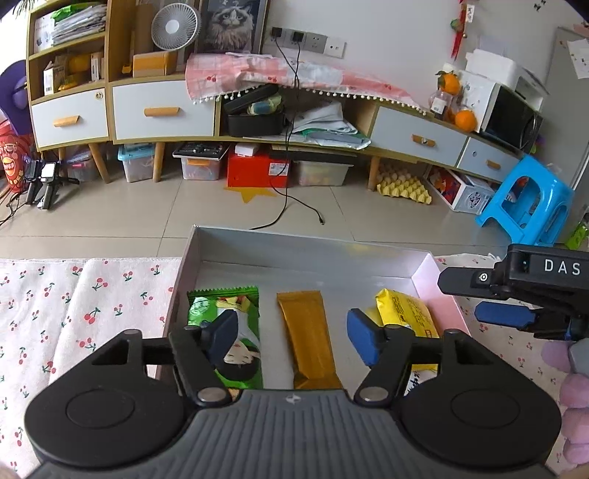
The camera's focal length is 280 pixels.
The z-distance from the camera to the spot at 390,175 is 1181 millimeters.
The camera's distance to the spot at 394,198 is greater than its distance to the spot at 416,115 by 260 millimeters.
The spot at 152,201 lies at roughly 843 millimeters from the camera.
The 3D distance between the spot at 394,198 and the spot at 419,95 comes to 525 millimeters.
